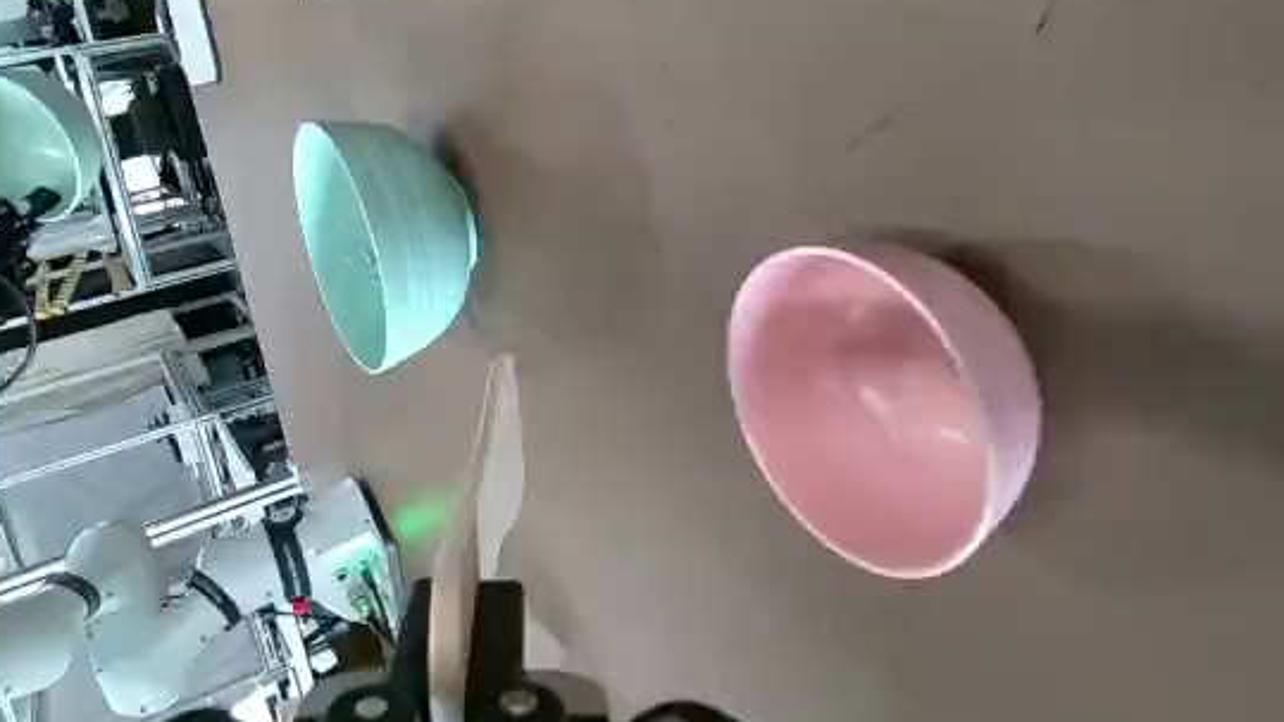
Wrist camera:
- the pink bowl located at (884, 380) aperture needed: 11.5 centimeters
